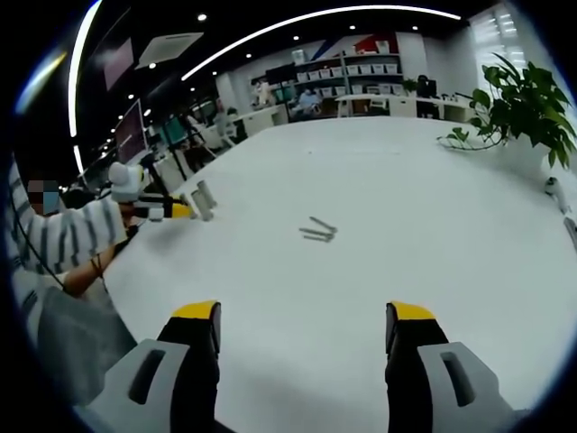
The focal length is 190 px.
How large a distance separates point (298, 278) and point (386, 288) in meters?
0.10

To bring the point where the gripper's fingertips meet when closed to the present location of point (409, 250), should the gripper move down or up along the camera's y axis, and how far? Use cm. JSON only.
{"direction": "up", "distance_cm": 2.6}

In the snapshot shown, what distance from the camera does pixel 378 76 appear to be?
342.7 cm

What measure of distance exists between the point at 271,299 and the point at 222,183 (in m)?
0.41

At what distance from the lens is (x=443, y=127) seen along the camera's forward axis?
0.60m

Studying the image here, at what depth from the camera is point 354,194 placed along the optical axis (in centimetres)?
31.8

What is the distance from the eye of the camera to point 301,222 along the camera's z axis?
0.29 m

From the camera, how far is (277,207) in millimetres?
339

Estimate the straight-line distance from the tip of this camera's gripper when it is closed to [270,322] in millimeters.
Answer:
72

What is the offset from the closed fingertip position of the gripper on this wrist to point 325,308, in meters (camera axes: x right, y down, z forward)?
(0.024, 0.025, 0.050)

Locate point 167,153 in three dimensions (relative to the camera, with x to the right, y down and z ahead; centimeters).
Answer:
(-150.6, -77.5, 173.8)

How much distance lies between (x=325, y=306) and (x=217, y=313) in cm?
12.6

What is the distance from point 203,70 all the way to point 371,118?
608.5 centimetres

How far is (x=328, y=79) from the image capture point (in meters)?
3.99

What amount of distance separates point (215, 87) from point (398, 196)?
6604 mm

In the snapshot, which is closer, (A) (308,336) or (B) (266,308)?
(A) (308,336)

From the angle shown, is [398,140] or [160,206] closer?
[160,206]

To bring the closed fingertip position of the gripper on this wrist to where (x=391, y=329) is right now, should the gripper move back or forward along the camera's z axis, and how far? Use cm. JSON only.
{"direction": "back", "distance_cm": 6.0}

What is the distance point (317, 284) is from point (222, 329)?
119 millimetres

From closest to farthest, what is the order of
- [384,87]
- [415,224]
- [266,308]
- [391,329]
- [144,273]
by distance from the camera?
1. [391,329]
2. [266,308]
3. [415,224]
4. [144,273]
5. [384,87]

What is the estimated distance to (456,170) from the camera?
1.020ft

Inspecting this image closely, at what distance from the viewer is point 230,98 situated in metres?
4.86

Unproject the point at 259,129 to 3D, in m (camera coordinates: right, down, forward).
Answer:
(-0.730, -1.739, 3.298)

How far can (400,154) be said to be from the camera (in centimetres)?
41.6

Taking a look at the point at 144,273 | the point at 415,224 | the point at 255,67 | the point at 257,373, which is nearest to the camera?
the point at 257,373

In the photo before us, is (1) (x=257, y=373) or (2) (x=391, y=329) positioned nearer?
(2) (x=391, y=329)

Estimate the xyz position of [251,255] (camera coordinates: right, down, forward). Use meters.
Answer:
(-0.064, 0.048, 0.257)
